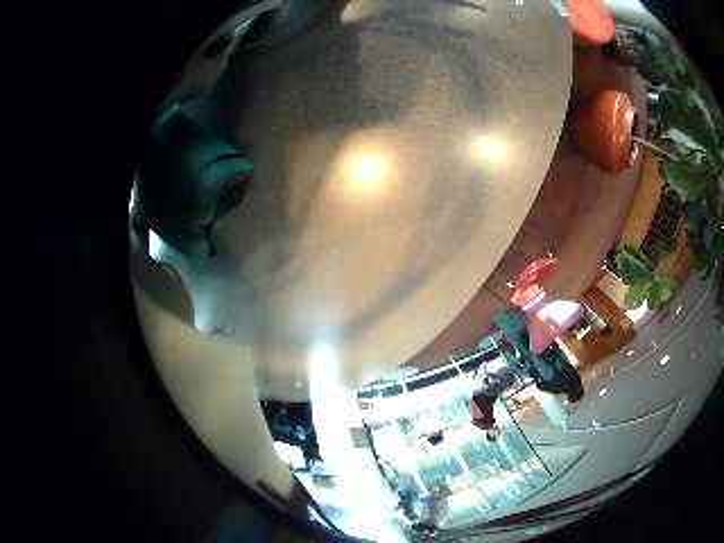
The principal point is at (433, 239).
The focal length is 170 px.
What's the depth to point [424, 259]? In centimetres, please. ~7.9 centimetres
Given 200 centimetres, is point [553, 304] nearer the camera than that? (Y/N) Y
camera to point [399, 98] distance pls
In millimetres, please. ~41 millimetres
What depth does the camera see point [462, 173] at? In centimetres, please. ~6.2 centimetres
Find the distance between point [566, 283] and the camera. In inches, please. ~106.4 inches
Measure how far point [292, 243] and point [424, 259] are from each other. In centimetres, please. ~5.5 centimetres
